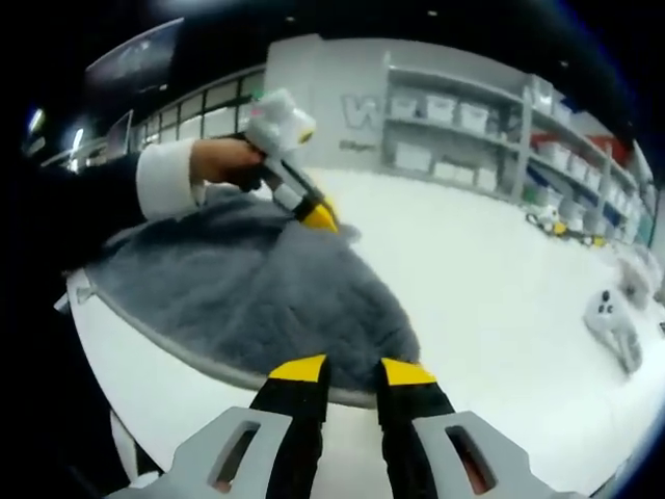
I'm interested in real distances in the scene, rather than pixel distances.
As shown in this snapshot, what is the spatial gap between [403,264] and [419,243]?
0.07m

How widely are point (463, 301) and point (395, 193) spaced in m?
0.48

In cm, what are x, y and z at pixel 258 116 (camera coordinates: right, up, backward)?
(-10.4, 16.7, -20.3)

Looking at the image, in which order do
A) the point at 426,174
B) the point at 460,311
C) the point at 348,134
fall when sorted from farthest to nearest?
the point at 348,134, the point at 426,174, the point at 460,311

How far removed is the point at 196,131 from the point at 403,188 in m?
4.77

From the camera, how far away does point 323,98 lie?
2241 millimetres

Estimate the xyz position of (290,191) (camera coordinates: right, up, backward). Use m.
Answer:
(-0.066, 0.080, -0.245)

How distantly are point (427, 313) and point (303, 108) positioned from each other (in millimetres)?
2977

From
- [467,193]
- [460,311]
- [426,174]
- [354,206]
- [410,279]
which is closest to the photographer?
[460,311]

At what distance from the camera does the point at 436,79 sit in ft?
4.97

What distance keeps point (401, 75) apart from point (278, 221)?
235.0 centimetres

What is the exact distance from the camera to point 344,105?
7.454 feet

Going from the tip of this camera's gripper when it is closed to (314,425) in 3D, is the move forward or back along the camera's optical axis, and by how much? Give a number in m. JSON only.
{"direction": "back", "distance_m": 0.072}

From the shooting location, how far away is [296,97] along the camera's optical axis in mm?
2213

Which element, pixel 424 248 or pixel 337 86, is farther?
pixel 337 86

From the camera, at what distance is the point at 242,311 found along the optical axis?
0.15 m

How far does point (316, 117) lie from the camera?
93.70 inches

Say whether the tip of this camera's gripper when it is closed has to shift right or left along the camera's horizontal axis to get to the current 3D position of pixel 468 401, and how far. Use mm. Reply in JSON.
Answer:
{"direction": "right", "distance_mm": 59}

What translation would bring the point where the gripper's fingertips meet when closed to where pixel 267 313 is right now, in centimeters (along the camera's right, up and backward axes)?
(-6.8, 1.7, -1.9)

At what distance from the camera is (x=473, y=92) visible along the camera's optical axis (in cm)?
154.2

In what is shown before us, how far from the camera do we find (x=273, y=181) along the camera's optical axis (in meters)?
0.24

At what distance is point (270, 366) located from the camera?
0.11 metres

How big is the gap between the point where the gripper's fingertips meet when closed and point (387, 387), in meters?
0.04

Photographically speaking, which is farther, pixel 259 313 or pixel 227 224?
pixel 227 224

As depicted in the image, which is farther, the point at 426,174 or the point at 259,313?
the point at 426,174

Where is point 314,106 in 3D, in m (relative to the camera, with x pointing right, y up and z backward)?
(-0.417, 1.948, -2.298)

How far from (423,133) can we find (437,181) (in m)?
0.73
